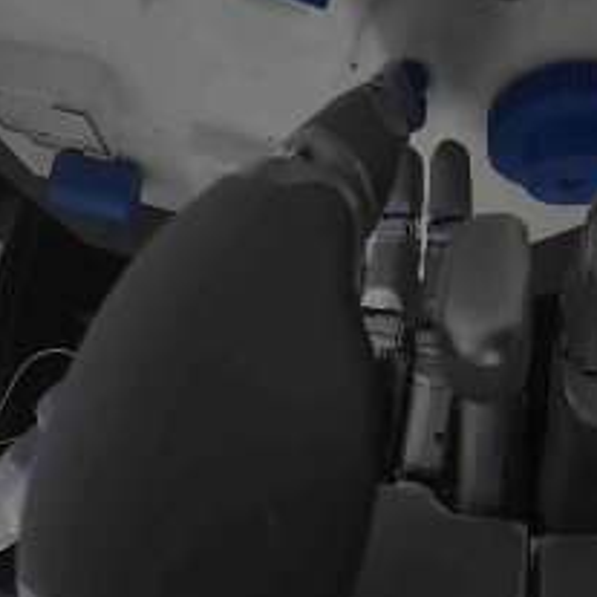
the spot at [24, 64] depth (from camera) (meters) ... 0.137
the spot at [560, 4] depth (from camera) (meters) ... 0.076
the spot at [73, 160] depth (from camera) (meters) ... 0.223
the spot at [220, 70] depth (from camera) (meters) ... 0.138
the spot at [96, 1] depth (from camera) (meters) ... 0.099
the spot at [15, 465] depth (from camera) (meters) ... 0.342
